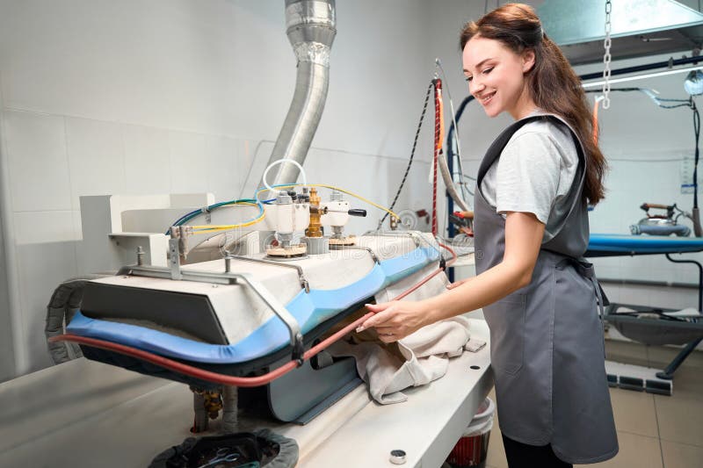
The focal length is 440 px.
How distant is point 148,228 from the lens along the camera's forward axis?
1.11 meters

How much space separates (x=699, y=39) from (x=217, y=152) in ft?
8.60

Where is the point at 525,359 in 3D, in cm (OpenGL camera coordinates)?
(38, -27, -96)

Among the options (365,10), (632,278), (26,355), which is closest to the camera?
(26,355)

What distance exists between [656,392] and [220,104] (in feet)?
9.40

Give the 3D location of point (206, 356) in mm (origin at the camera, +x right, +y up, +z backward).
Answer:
(-204, -171, -619)

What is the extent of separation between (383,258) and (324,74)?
94cm

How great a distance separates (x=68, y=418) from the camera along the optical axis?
1.02 meters

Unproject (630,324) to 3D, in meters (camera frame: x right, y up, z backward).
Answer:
(1.74, -0.56, -2.75)

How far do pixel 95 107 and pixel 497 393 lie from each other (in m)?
1.36

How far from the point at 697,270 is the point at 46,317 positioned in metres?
3.99

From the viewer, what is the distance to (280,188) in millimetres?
1383

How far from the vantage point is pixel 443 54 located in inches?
157

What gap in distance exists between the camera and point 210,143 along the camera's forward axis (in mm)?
1696

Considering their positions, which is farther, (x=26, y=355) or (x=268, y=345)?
(x=26, y=355)

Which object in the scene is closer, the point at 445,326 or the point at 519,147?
the point at 519,147

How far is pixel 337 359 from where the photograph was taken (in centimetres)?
107

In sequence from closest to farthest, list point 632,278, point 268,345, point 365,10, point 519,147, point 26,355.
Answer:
1. point 268,345
2. point 519,147
3. point 26,355
4. point 365,10
5. point 632,278

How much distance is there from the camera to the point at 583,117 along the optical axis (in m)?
0.97

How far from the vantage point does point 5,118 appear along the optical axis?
3.59 ft

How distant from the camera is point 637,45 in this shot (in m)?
2.58

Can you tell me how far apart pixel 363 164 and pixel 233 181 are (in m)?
1.21

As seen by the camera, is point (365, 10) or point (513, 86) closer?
point (513, 86)
